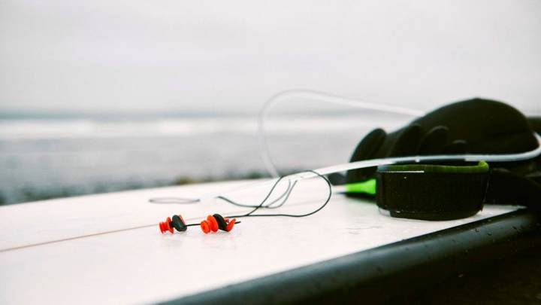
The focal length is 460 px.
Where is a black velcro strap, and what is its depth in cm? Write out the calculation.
Location: (431, 190)
Endpoints: (377, 191), (485, 190)
Size in pixels = √((485 − 377)² + (191 − 190)²) = 108 px
Actual size ≈ 9.0 cm
Depth = focal length × actual size ÷ size in pixels = 460 × 9.0 ÷ 108 = 38.3 cm
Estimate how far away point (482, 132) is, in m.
0.527
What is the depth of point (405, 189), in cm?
38.7
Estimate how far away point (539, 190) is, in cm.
42.1
